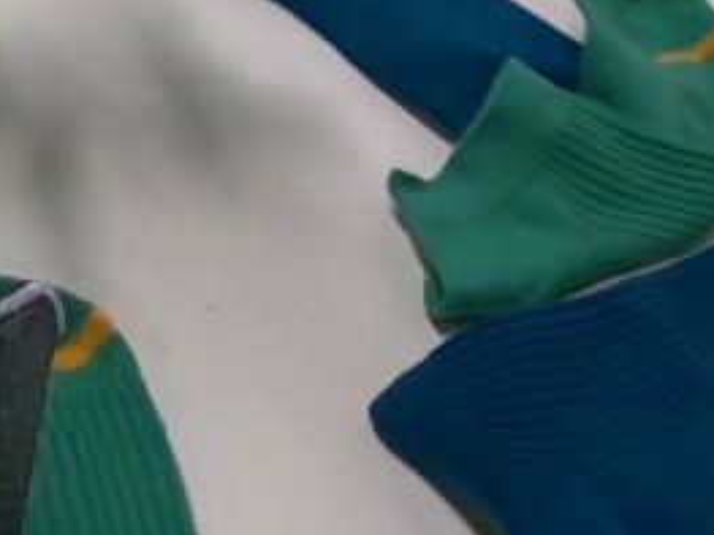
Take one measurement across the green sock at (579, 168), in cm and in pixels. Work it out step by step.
Real span: about 6.9 cm
Edges: (497, 81), (663, 256)
Span in pixels = sqrt((663 - 497)^2 + (256 - 81)^2) = 241 px
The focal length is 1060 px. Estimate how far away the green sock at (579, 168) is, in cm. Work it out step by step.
Distance = focal length * real span / span in pixels = 1060 * 6.9 / 241 = 30.3 cm
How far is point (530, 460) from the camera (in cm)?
22.4
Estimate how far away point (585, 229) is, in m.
0.29
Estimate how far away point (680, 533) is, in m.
0.22
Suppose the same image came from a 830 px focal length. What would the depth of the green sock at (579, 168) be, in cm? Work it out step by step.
Distance = focal length * real span / span in pixels = 830 * 6.9 / 241 = 23.8 cm
